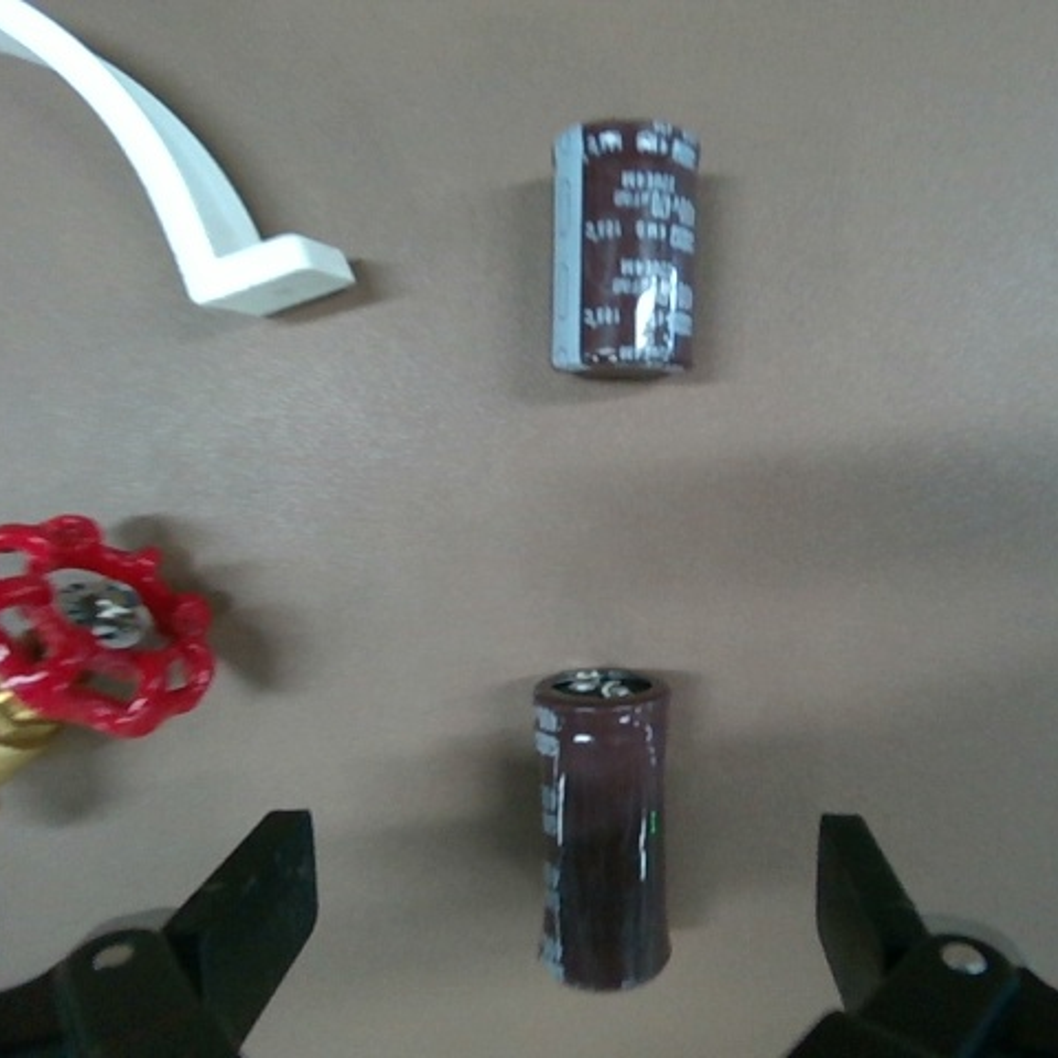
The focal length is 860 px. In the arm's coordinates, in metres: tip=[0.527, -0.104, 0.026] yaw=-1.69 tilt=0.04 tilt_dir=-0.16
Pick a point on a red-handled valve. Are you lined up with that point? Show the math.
Red-handled valve: at (82, 624)
Spot straight below the gripper: (568, 845)
Offset right in the image ≈ -0.090 m
Offset up in the image ≈ 0.049 m
Image right, in the arm's axes = (cos(yaw), sin(yaw)) = (cos(-1.69), sin(-1.69)) = (-0.119, -0.993)
Image up, in the arm's axes = (-sin(yaw), cos(yaw)) = (0.993, -0.119)
Move = offset right × image right + offset up × image up = -0.090 × (-0.119, -0.993) + 0.049 × (0.993, -0.119) = (0.059, 0.084) m
New position = tip + move = (0.527, -0.104) + (0.059, 0.084) = (0.586, -0.020) m
Length of the move = √(0.059² + 0.084²) = 0.103 m
Lined up (within 0.02 m)? 0.103 ≥ 0.02, so no
